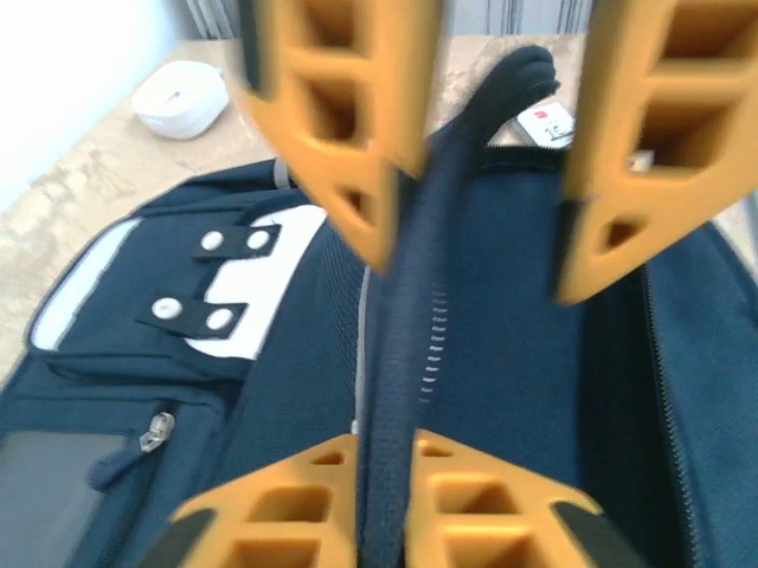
will need to grip the white round container, how wide is it
I'd say 10.3 cm.

